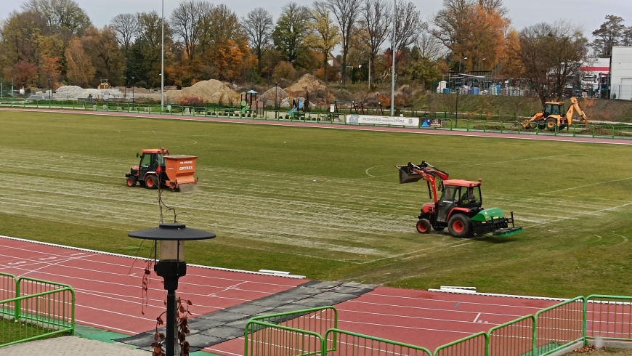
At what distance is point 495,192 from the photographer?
35.9 m

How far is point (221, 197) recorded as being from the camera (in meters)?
33.9

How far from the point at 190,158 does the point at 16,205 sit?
756 cm

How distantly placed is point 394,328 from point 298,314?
202 centimetres

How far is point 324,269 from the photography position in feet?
70.8

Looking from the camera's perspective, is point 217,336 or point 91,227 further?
point 91,227

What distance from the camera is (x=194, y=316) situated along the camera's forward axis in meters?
17.0

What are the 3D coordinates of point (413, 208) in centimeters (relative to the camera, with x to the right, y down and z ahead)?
(382, 118, 3167)

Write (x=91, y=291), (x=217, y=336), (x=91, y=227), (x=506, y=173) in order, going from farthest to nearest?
1. (x=506, y=173)
2. (x=91, y=227)
3. (x=91, y=291)
4. (x=217, y=336)

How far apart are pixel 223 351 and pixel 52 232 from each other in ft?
43.8

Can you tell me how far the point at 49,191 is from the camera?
116ft

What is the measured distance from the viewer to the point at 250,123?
78625 mm

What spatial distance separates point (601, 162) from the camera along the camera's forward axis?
48.0m

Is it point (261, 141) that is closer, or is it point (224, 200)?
point (224, 200)

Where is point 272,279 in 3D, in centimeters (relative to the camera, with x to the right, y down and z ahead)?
(-108, 254, 2028)

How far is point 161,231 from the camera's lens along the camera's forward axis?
935 centimetres

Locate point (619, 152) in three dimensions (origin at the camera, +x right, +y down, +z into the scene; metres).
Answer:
(20.30, -1.73, 54.25)

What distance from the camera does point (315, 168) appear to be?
43.9m

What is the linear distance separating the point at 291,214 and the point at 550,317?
1629 centimetres

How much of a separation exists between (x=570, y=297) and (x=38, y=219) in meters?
18.5

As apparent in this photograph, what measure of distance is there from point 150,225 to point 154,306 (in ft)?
33.4

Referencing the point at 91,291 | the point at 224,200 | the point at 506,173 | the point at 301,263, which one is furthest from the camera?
the point at 506,173

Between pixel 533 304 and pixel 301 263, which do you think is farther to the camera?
pixel 301 263
